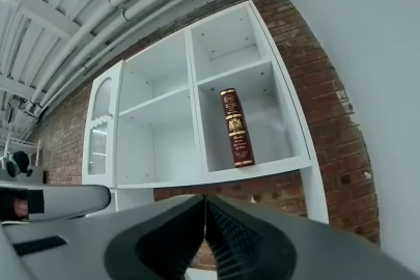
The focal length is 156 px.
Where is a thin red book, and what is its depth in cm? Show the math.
Location: (237, 127)
Edge pixels: (228, 89), (244, 166)
Size in the image = sqrt((244 - 228)**2 + (166 - 89)**2) = 79 px
Actual size ~ 21.6 cm
Depth = focal length * actual size / size in the image = 156 * 21.6 / 79 = 42.7 cm
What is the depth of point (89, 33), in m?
1.302
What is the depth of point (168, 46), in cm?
72.1
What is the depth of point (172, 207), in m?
0.089
